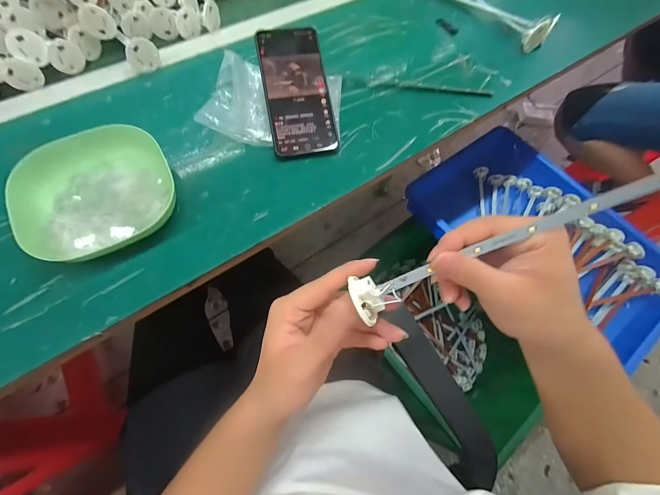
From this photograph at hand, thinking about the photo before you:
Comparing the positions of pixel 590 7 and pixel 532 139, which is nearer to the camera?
pixel 590 7

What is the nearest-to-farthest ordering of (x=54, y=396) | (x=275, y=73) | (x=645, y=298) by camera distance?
1. (x=275, y=73)
2. (x=645, y=298)
3. (x=54, y=396)

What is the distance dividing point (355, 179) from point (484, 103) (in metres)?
0.228

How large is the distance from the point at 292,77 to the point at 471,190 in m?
0.629

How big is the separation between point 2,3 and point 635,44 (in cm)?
167.6

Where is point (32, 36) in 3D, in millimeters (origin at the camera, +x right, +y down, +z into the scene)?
(-378, -268, 379)

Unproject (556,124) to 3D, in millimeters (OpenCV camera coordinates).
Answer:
(654, -356, 863)

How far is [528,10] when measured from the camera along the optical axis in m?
0.828

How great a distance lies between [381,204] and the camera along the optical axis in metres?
1.210

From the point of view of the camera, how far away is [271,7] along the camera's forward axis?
0.512 meters

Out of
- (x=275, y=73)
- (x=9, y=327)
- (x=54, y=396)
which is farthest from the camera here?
(x=54, y=396)

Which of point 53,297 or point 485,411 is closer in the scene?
point 53,297

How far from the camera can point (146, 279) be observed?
288 mm

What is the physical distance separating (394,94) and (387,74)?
1.40 inches

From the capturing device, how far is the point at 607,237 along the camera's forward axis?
728mm

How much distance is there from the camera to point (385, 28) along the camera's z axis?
1.544 ft

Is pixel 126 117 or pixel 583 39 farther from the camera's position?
pixel 583 39

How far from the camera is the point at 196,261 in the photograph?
0.980ft

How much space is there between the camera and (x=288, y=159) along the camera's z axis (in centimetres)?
35.8

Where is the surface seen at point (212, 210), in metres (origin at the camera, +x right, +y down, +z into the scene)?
(-0.127, -0.040, 0.324)

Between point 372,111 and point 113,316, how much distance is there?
375mm

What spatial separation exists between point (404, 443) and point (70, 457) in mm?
984

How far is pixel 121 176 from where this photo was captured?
325mm
